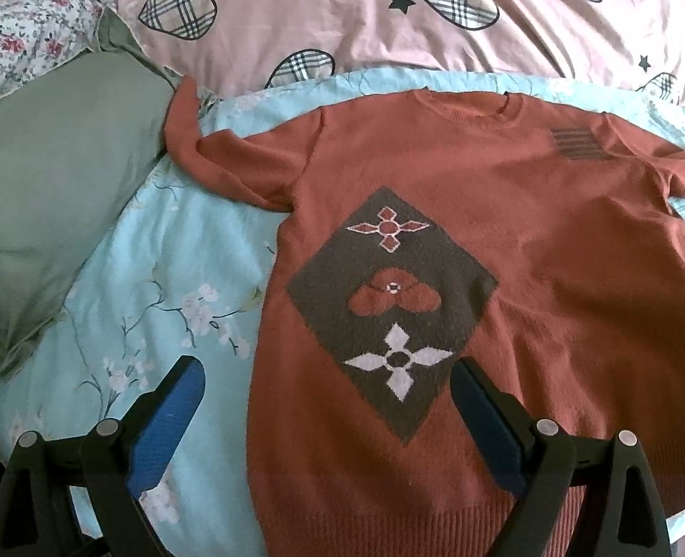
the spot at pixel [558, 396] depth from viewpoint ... 18.1 cm
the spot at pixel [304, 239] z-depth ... 30.5 cm
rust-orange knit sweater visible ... yes
